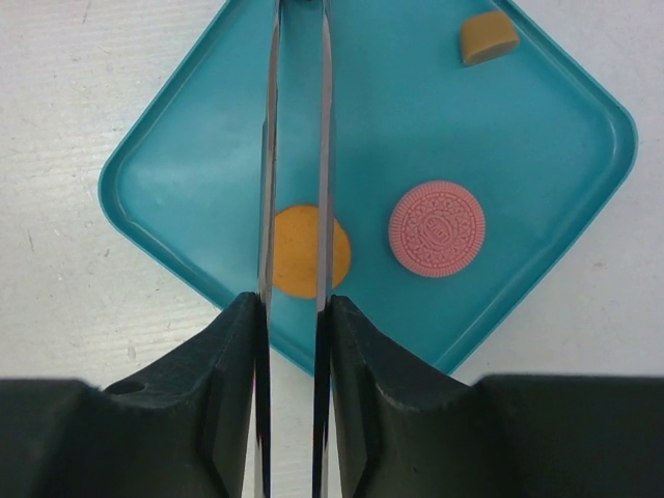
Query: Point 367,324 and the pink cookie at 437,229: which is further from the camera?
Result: pink cookie at 437,229
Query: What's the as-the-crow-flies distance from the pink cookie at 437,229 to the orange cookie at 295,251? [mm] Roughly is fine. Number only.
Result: 67
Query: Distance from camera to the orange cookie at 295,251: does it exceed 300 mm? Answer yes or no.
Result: no
